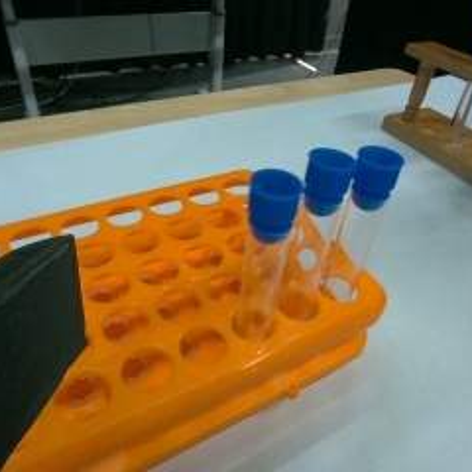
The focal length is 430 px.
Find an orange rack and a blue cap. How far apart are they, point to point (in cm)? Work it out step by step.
Orange rack: at (168, 378), depth ≈ 15.4 cm
Blue cap: at (274, 183), depth ≈ 13.1 cm
Offset in the image plane ≈ 7.7 cm
Depth offset = 15.4 − 13.1 = 2.3 cm
Straight-line distance = √(offset in the image plane² + depth offset²) = √(7.7² + 2.3²) = 8.0 cm
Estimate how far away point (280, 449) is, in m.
0.183
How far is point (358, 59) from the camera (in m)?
1.460
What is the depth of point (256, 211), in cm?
12.9
